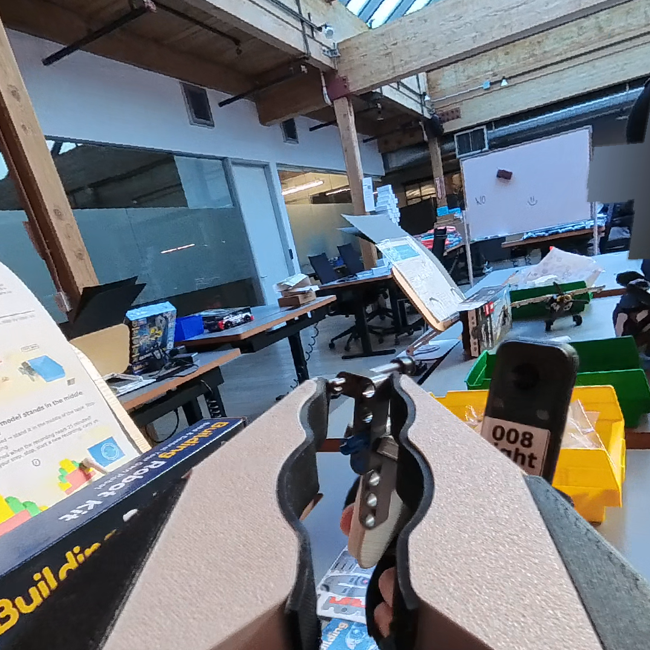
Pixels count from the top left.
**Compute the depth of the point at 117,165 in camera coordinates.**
roughly 5.47 m

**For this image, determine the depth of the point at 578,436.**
roughly 0.58 m

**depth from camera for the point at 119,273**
roughly 5.16 m

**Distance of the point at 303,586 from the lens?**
roughly 0.07 m

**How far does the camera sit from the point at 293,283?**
roughly 3.55 m

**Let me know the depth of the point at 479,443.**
roughly 0.10 m

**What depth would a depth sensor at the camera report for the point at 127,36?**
roughly 5.71 m

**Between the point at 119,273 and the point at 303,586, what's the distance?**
roughly 5.48 m

